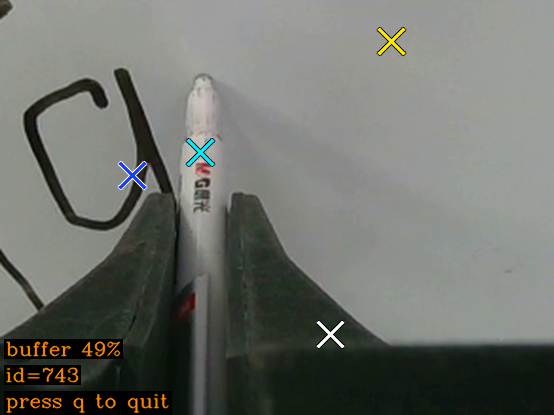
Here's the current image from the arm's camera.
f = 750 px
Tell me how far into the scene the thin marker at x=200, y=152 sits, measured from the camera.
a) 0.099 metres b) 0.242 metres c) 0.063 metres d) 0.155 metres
d
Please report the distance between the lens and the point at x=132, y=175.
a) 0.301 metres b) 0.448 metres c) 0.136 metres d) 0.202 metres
d
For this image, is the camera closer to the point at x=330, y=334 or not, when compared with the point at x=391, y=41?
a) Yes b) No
a
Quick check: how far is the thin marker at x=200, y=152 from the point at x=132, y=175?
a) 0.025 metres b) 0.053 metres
b
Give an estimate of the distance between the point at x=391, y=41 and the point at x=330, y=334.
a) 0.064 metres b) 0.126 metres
b
